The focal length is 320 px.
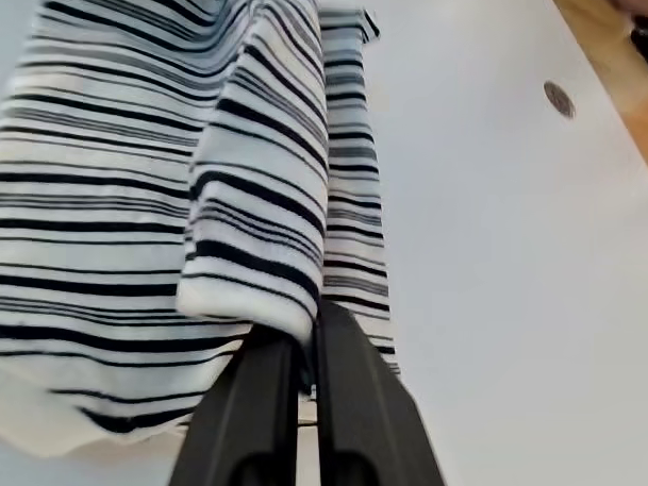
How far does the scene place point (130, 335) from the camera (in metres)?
0.112

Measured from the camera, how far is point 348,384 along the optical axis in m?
0.061

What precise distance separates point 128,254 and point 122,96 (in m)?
0.076

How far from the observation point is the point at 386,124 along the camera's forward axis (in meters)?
0.231

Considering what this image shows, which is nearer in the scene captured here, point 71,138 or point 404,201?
point 71,138

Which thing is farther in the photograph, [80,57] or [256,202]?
[80,57]

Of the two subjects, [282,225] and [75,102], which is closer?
[282,225]

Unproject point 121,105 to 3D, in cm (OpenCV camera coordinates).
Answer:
(-9.0, -6.0, 14.8)

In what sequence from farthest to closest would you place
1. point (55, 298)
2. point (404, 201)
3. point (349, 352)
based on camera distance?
point (404, 201)
point (55, 298)
point (349, 352)

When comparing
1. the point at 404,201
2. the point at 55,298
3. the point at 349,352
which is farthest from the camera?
the point at 404,201

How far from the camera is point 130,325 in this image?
11.3cm

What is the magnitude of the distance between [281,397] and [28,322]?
0.338ft

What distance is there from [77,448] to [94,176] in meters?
0.103

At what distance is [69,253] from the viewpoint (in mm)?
118

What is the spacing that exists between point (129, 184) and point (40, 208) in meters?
0.032

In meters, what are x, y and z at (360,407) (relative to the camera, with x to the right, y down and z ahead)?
(0.007, 0.031, 0.058)

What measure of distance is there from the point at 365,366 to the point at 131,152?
134 millimetres

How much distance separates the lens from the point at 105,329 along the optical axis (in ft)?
0.366

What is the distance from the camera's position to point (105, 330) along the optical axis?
0.111 meters

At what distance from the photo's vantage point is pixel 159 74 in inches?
6.44

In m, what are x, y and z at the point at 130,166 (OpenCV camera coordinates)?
(-0.081, -0.032, 0.137)

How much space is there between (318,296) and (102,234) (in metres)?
0.094

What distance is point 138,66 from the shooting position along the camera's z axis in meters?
0.159
